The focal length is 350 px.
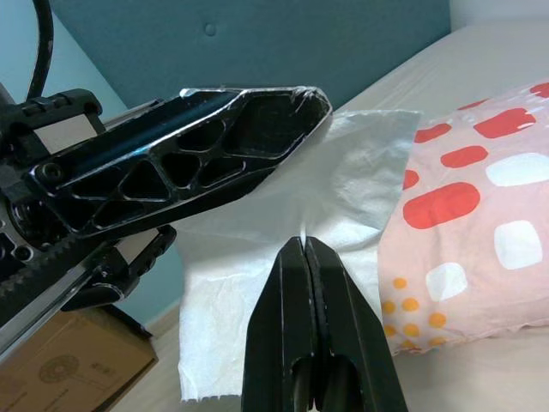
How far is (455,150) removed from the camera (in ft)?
1.371

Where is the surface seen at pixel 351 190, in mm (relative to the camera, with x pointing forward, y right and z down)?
(115, 25, -4)

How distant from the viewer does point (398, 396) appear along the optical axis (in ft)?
0.202

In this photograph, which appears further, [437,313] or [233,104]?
[437,313]

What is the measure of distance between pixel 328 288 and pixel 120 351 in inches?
39.43

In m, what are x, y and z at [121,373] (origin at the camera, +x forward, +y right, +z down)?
(0.931, -0.414, 0.465)

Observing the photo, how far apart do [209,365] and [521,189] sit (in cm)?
34.5

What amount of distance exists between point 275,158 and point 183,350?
8.6 centimetres

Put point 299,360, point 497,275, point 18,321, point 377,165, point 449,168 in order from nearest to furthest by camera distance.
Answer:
point 299,360
point 18,321
point 377,165
point 497,275
point 449,168

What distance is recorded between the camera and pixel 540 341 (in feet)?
1.145

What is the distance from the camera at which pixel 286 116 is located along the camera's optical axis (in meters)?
0.082

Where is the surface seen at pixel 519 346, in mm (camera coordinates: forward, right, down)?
(355, 251, 149)

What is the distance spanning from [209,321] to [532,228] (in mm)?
318

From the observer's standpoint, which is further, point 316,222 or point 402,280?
point 402,280

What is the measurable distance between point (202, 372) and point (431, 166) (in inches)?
15.14

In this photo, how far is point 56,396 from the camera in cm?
87.6

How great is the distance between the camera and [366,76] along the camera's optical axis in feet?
3.018

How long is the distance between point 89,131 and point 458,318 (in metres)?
0.340

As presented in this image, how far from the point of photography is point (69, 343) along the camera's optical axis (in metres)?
0.840

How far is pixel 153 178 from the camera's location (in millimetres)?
81

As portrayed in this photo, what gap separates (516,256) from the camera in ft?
1.019

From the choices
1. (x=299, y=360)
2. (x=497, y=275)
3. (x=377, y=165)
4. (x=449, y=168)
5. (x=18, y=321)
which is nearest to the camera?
(x=299, y=360)

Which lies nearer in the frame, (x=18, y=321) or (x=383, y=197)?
(x=18, y=321)
